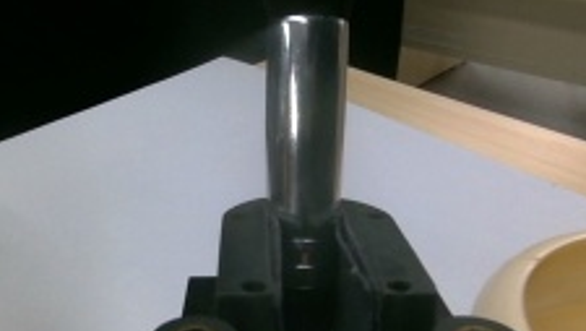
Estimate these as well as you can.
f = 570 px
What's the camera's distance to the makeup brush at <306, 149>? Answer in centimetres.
about 8.5 centimetres
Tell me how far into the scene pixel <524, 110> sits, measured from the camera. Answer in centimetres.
about 180.6 centimetres
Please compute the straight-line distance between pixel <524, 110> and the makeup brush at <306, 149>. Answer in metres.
about 1.868 metres
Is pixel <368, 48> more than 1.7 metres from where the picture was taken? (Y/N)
N
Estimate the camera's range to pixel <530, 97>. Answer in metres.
about 1.789 metres
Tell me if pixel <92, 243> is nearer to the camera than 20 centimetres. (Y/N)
N
